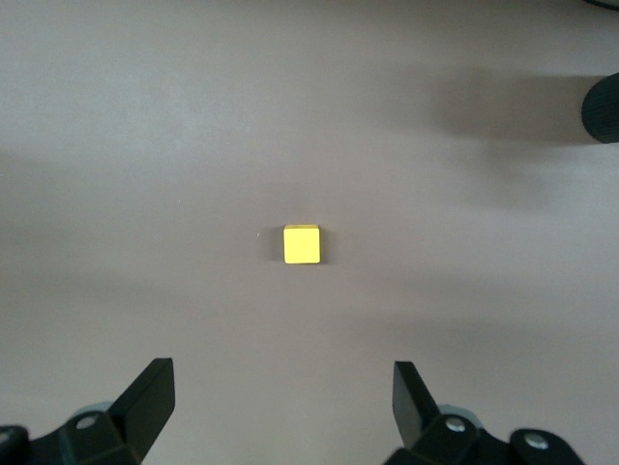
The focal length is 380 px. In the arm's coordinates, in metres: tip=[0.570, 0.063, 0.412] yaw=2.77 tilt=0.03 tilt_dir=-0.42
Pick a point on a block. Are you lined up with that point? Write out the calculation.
Block: pixel (301, 245)
Going straight down, the gripper lands at: (309, 246)
Error right in the picture: about -0.011 m
Error up in the picture: about 0.001 m
Picture right, in the arm's axes = (cos(yaw), sin(yaw)) = (cos(2.77), sin(2.77)) = (-0.932, 0.363)
Picture up, in the arm's axes = (-sin(yaw), cos(yaw)) = (-0.363, -0.932)
Move = error right * picture right + error up * picture up = -0.011 * (-0.932, 0.363) + 0.001 * (-0.363, -0.932) = (0.010, -0.005) m
New position = tip + move = (0.570, 0.063) + (0.010, -0.005) = (0.580, 0.058) m
Distance to move = sqrt(0.010^2 + (-0.005)^2) = 0.011 m
Lined up (within 0.02 m)? 0.011 < 0.02, so yes
